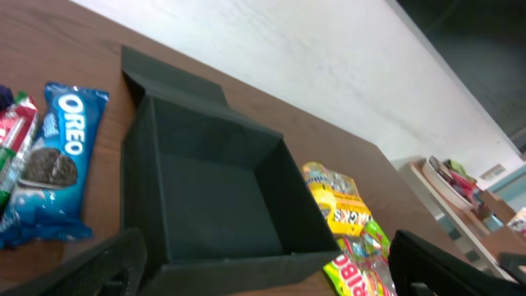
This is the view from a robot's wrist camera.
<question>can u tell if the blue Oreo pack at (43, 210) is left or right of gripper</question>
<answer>left</answer>
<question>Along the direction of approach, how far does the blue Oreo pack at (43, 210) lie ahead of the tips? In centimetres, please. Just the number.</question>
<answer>7.2</answer>
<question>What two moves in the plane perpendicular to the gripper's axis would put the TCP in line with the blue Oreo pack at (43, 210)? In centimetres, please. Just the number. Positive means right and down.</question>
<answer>[-15.1, 4.5]</answer>
